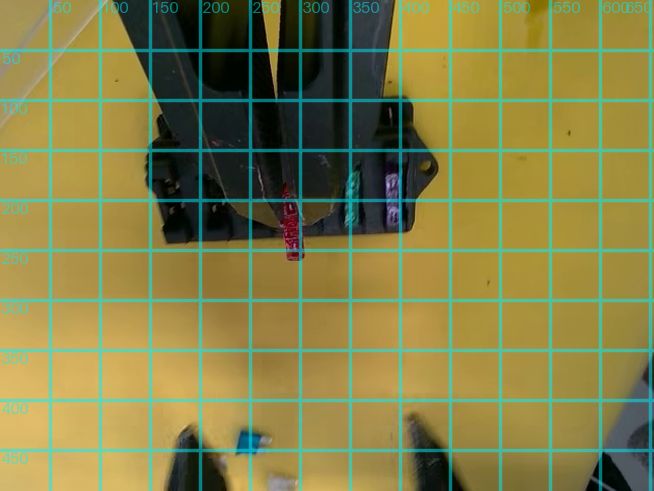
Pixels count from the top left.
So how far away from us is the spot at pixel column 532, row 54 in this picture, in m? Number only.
0.140

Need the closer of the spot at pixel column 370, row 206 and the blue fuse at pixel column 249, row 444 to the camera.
spot at pixel column 370, row 206

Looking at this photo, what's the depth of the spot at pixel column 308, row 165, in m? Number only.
0.069

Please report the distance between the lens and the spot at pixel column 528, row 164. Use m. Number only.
0.153

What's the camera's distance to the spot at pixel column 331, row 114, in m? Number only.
0.060

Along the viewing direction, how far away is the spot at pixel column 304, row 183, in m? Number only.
0.074

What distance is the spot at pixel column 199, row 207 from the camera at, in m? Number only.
0.143

